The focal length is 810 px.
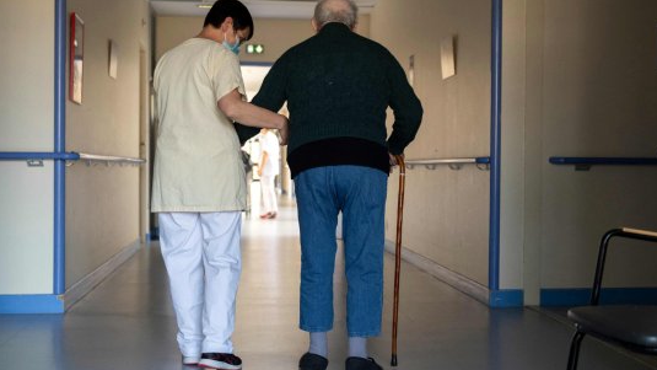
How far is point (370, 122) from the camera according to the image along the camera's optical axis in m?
3.19

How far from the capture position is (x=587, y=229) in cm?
505

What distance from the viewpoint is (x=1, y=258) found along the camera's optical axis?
4.75 metres

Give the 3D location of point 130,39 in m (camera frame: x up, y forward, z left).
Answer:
(1.44, 8.13, 1.97)

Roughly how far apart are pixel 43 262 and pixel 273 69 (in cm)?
225

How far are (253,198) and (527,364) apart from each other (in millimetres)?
11266

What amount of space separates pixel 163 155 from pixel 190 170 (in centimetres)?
14

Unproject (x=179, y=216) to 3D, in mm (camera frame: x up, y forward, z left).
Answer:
(-132, 3368, 613)

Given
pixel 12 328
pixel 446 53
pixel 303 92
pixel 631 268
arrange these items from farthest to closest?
pixel 446 53 → pixel 631 268 → pixel 12 328 → pixel 303 92

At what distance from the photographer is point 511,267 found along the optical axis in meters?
5.03

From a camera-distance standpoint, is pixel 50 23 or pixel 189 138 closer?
pixel 189 138

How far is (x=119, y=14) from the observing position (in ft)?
24.2

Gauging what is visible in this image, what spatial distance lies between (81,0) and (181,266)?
2778 millimetres

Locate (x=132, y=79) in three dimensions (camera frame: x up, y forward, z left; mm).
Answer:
(1052, 8134, 1956)

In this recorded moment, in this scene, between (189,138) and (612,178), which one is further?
(612,178)

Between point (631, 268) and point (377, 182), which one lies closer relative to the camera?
point (377, 182)

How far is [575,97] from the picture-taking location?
499 centimetres

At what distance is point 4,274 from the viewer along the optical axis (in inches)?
187

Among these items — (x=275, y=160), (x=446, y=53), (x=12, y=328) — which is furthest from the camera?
(x=275, y=160)

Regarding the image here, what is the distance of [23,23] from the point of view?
4.72m

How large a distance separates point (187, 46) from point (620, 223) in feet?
10.1

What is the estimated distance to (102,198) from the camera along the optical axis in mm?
6335

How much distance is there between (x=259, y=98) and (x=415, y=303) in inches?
90.0
